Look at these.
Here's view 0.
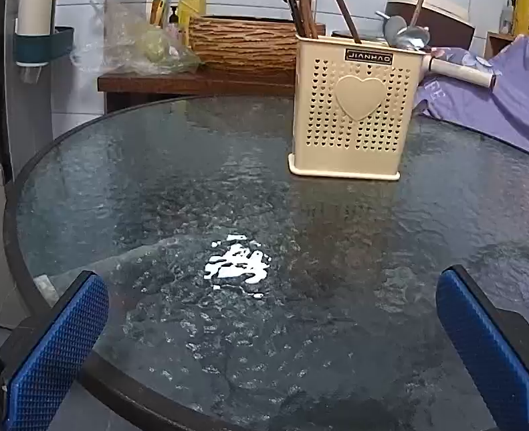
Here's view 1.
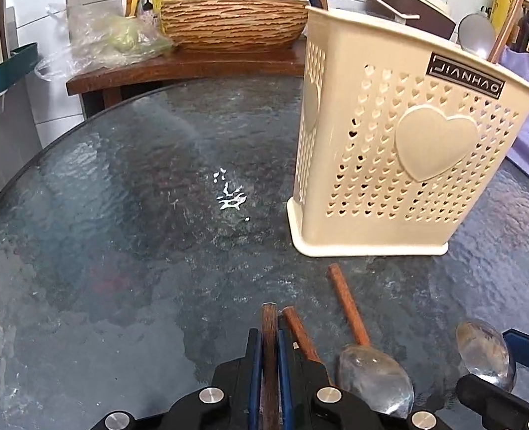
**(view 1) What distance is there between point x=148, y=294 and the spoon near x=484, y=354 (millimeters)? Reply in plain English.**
Point x=148, y=294 and the spoon near x=484, y=354 are 205 mm apart.

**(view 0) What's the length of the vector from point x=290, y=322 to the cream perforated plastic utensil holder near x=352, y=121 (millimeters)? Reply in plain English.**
In the real scene, point x=290, y=322 and the cream perforated plastic utensil holder near x=352, y=121 are separated by 260 mm, point to point.

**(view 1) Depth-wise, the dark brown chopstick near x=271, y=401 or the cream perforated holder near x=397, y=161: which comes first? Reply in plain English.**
Looking at the dark brown chopstick near x=271, y=401 and the cream perforated holder near x=397, y=161, what sits nearer the lens is the dark brown chopstick.

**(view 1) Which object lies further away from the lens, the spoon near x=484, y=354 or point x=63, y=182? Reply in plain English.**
Comparing how far the spoon near x=484, y=354 and point x=63, y=182 are from the camera, the farther is point x=63, y=182.

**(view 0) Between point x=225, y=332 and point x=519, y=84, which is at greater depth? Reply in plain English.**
Comparing point x=225, y=332 with point x=519, y=84, the object at greater depth is point x=519, y=84.

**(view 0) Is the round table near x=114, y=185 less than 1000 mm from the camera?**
yes

